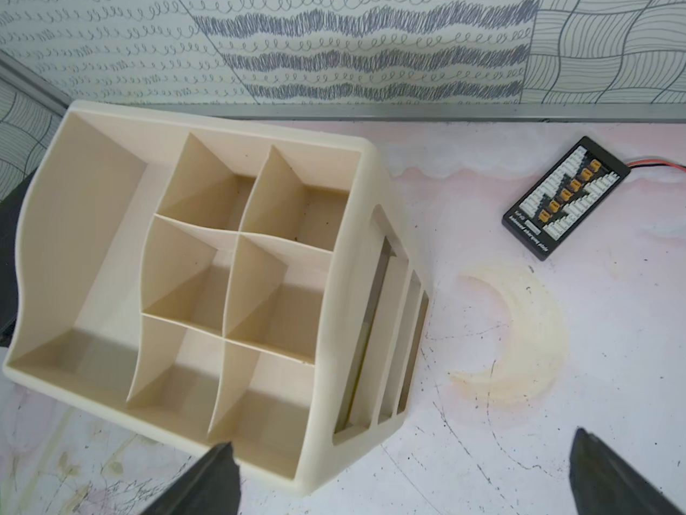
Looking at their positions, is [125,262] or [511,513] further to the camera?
[511,513]

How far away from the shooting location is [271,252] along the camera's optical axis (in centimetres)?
21.1

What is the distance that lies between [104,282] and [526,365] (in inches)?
15.11

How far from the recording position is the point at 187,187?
0.23m

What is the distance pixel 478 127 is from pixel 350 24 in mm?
199

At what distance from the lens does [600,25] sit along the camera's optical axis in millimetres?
345

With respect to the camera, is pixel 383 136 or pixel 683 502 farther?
pixel 383 136

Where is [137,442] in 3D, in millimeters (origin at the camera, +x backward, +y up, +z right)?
(-501, -215, -248)

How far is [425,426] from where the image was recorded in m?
0.39

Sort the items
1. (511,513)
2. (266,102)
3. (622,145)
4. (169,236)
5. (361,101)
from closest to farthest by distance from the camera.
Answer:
1. (169,236)
2. (511,513)
3. (622,145)
4. (361,101)
5. (266,102)

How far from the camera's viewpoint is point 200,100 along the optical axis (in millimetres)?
653

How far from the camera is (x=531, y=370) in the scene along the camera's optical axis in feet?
1.21

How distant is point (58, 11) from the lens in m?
0.54

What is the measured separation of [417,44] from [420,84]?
64mm

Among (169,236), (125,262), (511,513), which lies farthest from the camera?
(511,513)

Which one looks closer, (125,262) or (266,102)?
(125,262)

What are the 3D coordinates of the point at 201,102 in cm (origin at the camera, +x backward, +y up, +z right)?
(-65.7, 24.3, -23.1)

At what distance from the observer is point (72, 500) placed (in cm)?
50.7

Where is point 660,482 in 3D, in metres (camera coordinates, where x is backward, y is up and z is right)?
(-0.304, -0.201, 0.303)

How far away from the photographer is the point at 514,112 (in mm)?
466

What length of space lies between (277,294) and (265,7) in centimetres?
36.7

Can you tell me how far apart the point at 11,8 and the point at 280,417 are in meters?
0.67

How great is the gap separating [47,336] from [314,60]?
40.6cm
